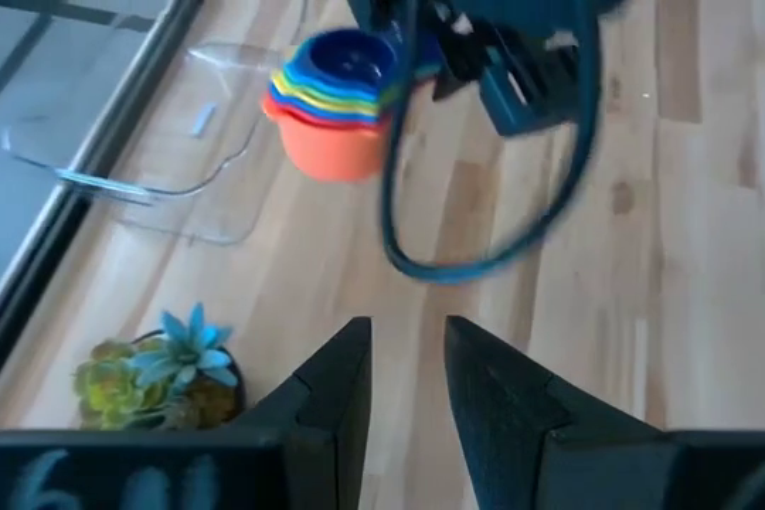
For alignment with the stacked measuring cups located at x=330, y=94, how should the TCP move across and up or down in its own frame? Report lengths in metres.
left by 0.033 metres, then up by 0.055 metres
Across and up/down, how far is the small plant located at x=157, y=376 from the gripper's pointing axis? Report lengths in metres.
left by 0.133 metres, then down by 0.097 metres
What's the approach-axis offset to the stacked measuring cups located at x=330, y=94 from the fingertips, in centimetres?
about 16.8 centimetres
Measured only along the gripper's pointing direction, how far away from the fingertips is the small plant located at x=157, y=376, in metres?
about 0.126 metres
